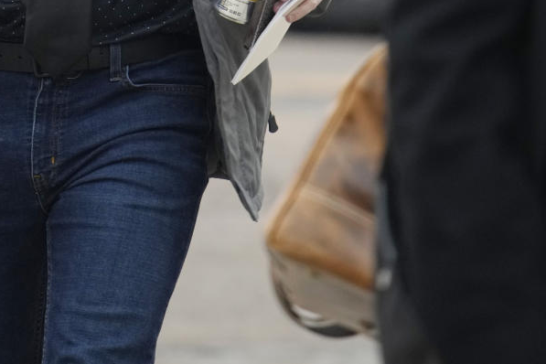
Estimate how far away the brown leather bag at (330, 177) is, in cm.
919.1
